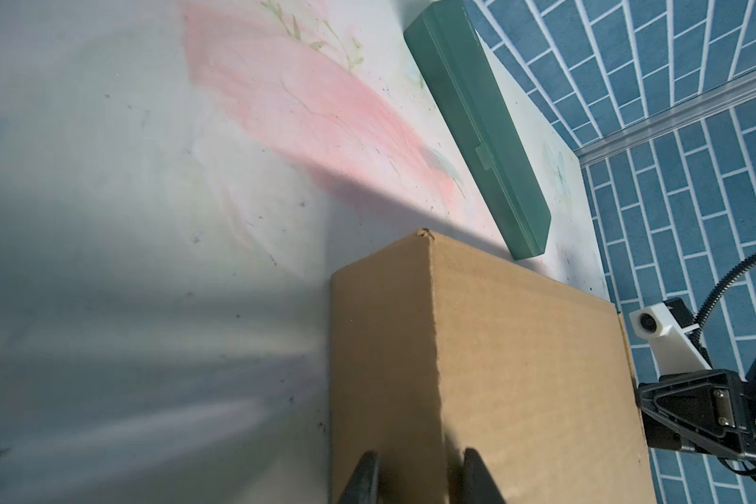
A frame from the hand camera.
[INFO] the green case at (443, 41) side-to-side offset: 2.1 cm to the right
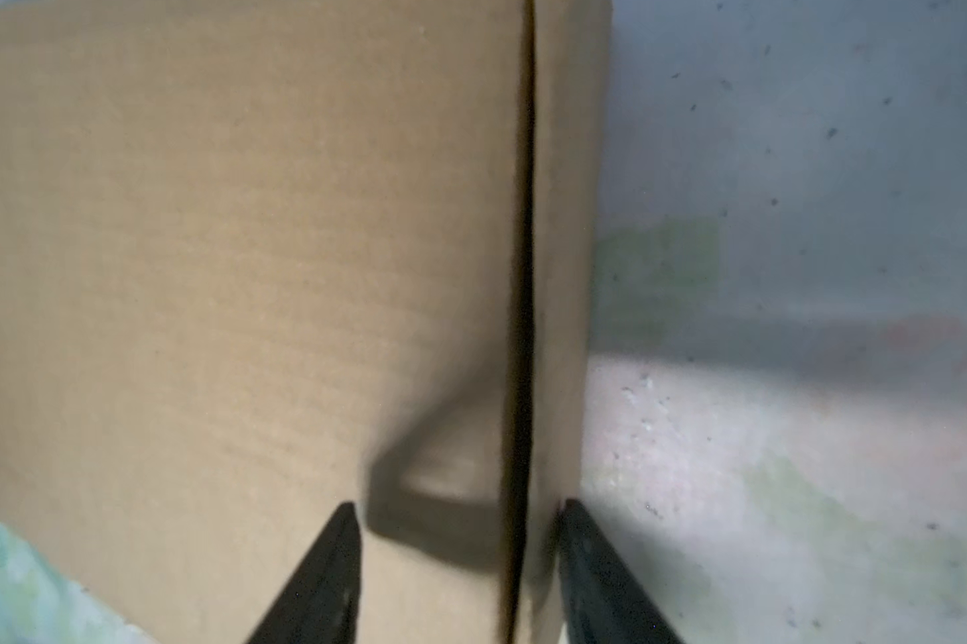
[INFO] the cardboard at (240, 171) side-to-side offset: 4.5 cm to the left
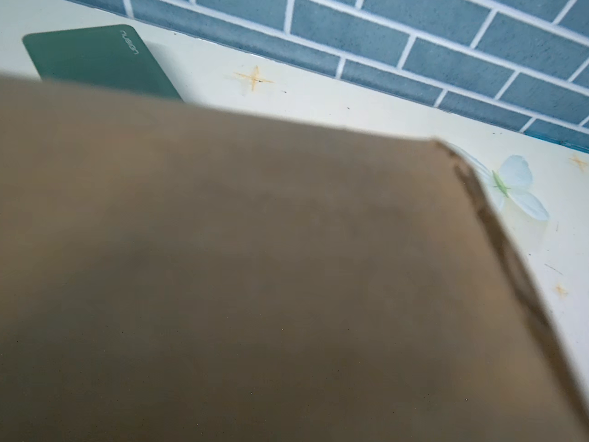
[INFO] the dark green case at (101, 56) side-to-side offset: 15.7 cm to the left
